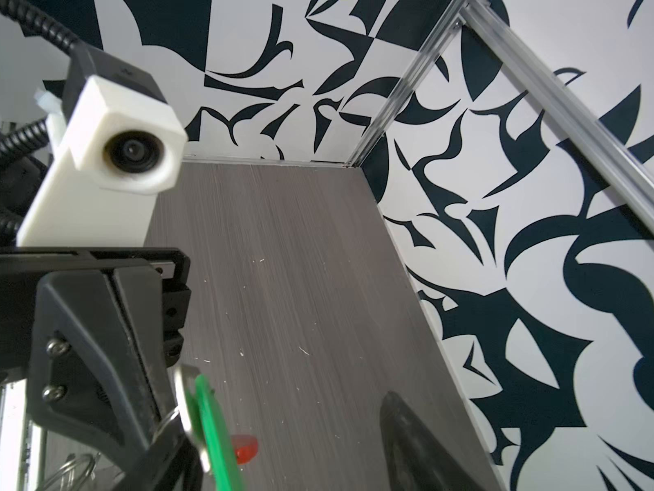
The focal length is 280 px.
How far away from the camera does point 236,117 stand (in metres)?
0.623

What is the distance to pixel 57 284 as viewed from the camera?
92mm

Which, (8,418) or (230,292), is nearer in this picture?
(8,418)

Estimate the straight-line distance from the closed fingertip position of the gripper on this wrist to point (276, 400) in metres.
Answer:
0.414

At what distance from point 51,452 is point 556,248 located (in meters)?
0.798

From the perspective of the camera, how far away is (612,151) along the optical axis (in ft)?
1.413

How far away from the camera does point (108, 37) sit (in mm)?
411

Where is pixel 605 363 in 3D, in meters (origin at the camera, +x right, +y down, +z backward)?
(0.429, 0.172, -0.479)

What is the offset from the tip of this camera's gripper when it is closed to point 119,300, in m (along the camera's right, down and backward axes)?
(-0.074, -0.030, -0.012)

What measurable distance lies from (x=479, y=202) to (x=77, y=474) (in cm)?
77.8

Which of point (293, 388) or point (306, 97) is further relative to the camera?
point (306, 97)

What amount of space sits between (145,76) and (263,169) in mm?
587

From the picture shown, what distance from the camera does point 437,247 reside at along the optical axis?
2.292 feet

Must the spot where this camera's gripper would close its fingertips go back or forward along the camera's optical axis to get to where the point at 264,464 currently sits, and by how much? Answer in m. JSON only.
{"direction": "forward", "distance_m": 0.313}

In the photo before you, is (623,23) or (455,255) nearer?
(623,23)

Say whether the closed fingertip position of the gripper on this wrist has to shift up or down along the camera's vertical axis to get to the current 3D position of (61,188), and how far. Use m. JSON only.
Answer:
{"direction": "up", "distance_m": 0.072}

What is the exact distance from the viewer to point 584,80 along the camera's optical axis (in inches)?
18.52

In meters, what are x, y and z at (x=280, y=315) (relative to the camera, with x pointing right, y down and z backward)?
(-0.094, 0.127, -0.523)

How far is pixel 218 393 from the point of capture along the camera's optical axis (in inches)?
16.47

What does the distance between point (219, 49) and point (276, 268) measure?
0.402 meters

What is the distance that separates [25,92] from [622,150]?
3.042 ft

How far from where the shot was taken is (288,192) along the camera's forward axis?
67.6cm

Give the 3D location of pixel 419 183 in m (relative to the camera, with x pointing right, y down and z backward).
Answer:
(0.229, -0.146, -0.726)

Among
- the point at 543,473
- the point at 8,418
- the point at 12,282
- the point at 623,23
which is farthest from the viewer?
the point at 543,473

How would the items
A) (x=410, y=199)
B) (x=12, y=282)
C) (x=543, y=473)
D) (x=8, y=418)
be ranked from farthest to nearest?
(x=410, y=199)
(x=543, y=473)
(x=8, y=418)
(x=12, y=282)

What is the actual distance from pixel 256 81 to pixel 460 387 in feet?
2.573

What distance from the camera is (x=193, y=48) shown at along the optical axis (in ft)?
1.556
